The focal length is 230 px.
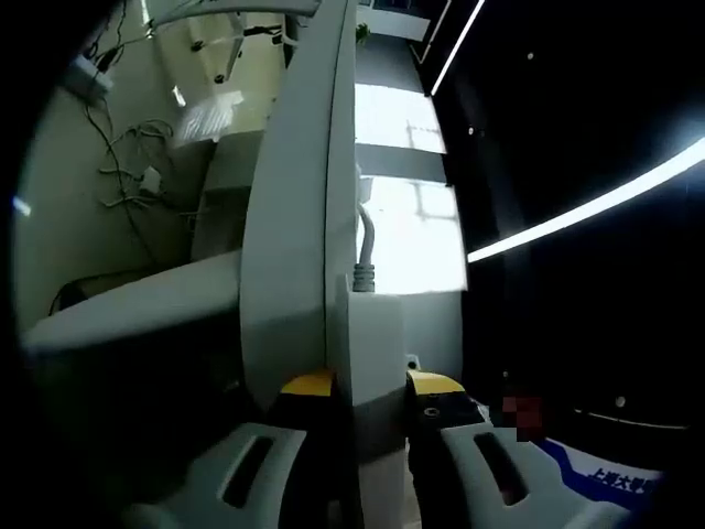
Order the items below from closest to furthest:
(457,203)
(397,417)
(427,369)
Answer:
(397,417)
(427,369)
(457,203)

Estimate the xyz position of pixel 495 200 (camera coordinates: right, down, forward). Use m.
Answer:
(1.731, -0.885, 2.726)

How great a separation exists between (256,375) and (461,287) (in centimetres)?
338.6

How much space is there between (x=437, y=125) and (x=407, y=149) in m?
1.052

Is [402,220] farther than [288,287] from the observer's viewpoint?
Yes

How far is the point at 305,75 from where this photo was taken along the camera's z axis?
219 millimetres

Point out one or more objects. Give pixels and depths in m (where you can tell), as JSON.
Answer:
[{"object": "white power strip", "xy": [375, 331], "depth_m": 0.095}, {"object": "bright light strip", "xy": [584, 209]}, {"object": "table", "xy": [293, 197], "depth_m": 0.185}, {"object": "grey cable", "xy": [365, 248]}]

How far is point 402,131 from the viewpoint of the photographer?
11.637 ft

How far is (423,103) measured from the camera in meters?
3.768

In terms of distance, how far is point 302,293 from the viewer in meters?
0.170

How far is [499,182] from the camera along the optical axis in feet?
8.530

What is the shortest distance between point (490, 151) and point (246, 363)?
3.551 meters

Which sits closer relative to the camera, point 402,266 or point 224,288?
point 224,288

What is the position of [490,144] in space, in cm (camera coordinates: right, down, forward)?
(175.6, -171.6, 264.9)

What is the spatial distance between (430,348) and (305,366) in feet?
10.328

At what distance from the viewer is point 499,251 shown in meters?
2.298

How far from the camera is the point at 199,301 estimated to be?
0.147m

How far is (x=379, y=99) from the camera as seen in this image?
11.840 feet
